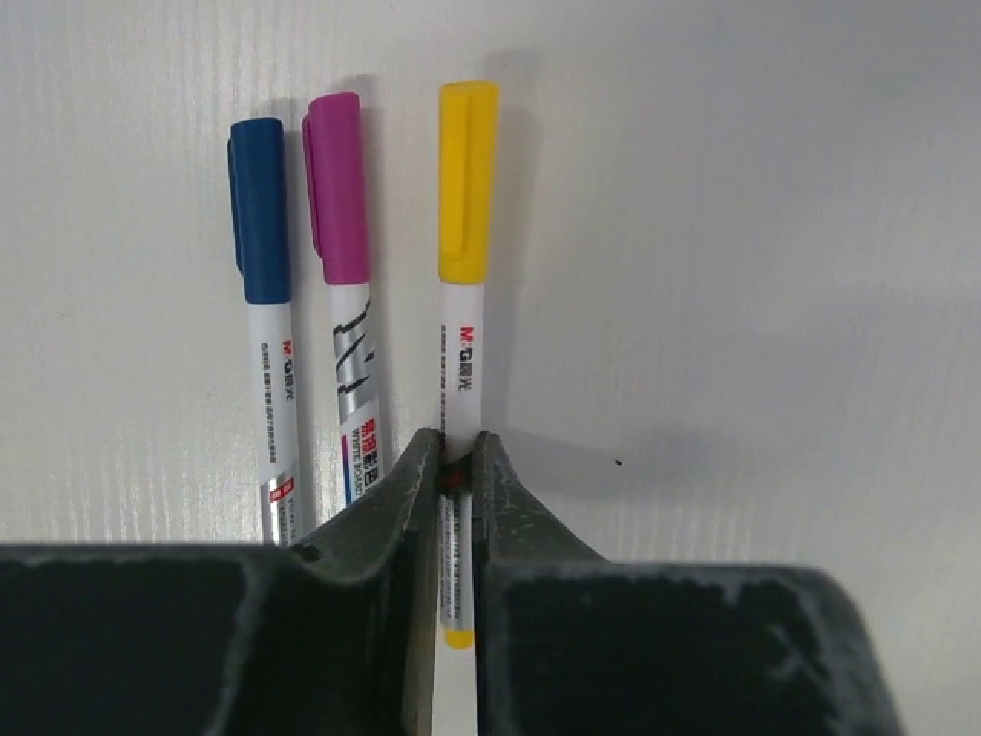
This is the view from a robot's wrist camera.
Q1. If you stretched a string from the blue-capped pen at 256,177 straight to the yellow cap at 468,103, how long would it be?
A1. 5.3 cm.

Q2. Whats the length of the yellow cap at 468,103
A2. 4.0 cm.

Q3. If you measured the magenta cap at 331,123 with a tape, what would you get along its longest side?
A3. 4.1 cm.

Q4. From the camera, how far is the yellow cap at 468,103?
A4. 11.9 cm.

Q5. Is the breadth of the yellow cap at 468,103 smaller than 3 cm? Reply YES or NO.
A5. YES.

